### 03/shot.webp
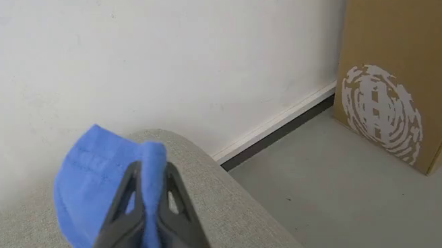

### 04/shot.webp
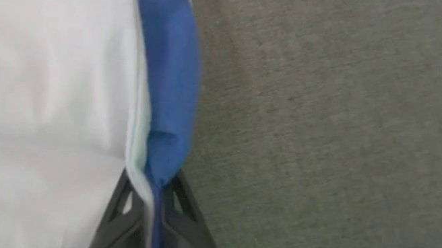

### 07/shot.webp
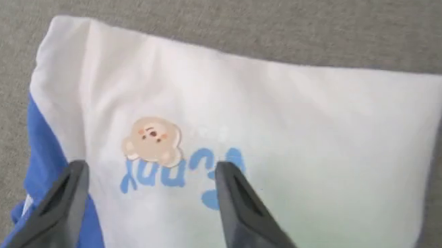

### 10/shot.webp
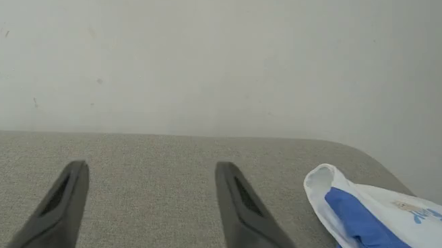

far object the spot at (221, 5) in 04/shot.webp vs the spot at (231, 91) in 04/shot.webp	spot at (221, 5) in 04/shot.webp
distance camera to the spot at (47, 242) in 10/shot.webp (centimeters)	7.0
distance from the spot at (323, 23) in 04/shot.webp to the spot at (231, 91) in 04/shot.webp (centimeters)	5.5
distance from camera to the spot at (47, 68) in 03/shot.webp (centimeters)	44.6
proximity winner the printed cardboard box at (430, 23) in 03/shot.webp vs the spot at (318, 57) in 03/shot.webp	printed cardboard box at (430, 23) in 03/shot.webp
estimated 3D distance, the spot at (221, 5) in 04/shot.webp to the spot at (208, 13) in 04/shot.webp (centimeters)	0.7
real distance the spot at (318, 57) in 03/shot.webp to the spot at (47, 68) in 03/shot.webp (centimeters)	59.8
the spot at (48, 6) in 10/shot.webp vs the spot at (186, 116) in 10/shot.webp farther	spot at (186, 116) in 10/shot.webp
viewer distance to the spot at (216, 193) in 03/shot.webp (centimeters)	40.3
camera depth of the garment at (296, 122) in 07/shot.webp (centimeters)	15.0
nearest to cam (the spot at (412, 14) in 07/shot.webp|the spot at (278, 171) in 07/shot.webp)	spot at (278, 171) in 07/shot.webp
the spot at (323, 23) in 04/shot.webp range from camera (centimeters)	15.4
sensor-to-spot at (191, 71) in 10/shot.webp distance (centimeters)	57.8
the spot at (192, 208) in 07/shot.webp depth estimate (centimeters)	13.3
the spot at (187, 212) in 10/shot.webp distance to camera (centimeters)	32.9
